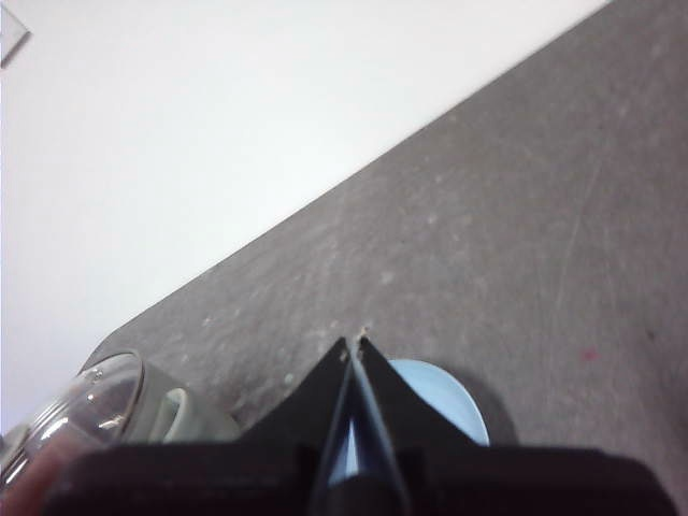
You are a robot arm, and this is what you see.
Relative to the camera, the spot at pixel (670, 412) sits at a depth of 25.4 centimetres.
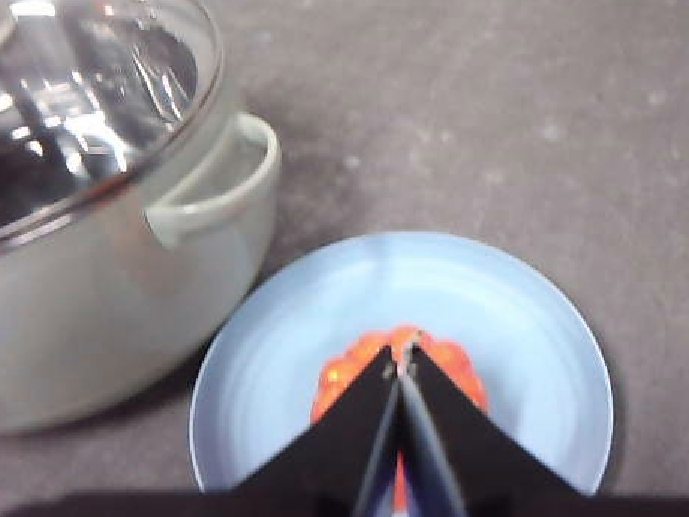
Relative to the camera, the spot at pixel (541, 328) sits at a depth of 35.5 centimetres.
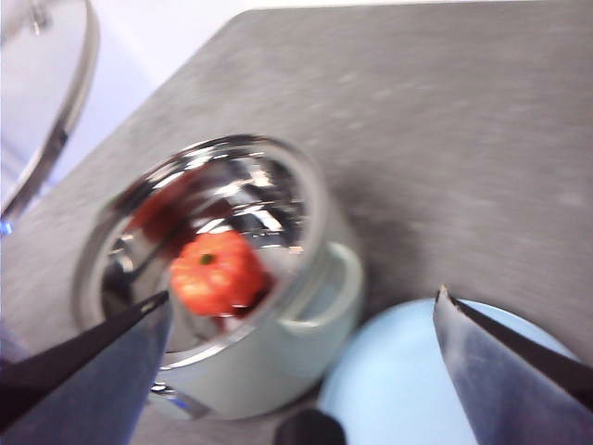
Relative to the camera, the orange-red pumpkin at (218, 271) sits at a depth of 35.6 centimetres.
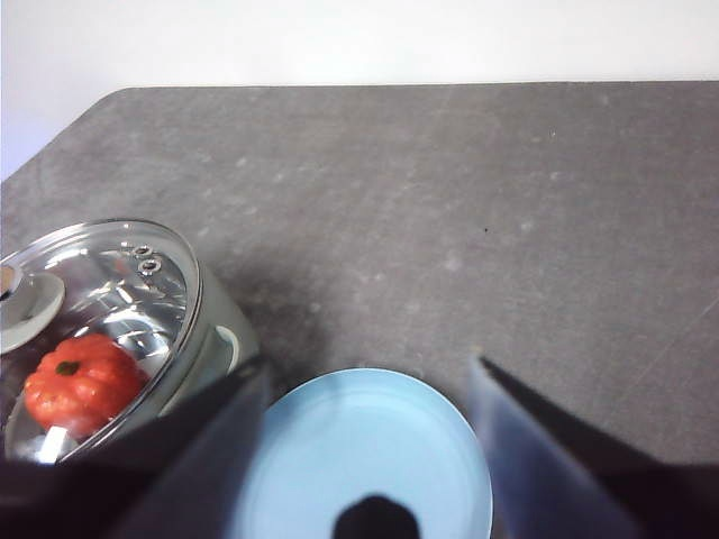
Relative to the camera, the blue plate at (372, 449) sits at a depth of 39.9 centimetres.
